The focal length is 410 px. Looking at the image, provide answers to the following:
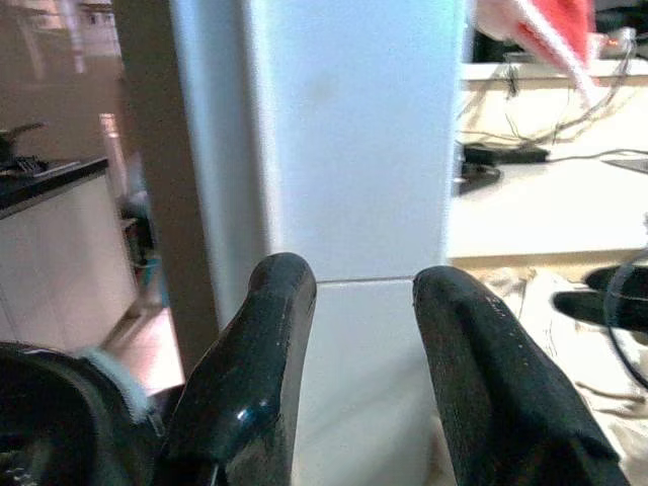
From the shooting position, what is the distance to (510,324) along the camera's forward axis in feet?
0.23

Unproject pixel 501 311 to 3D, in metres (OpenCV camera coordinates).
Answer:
(0.031, 0.012, 0.073)

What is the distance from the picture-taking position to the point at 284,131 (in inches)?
12.53

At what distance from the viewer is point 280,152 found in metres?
0.32

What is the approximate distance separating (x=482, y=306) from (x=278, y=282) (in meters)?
0.04

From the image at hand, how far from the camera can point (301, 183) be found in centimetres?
33.2

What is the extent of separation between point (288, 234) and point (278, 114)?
0.10 meters

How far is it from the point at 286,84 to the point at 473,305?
271mm

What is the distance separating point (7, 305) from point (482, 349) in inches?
41.71

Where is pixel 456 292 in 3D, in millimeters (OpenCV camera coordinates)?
(26, 10, 82)

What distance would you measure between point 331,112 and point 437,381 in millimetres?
263

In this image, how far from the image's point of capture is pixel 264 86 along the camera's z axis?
309mm

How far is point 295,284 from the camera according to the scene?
8.7cm

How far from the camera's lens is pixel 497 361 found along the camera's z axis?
0.208 ft

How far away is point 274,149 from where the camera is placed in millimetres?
323

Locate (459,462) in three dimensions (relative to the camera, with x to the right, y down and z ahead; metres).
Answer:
(0.023, 0.038, 0.071)

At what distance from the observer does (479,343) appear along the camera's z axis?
0.07 metres

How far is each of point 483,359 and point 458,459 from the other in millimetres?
20
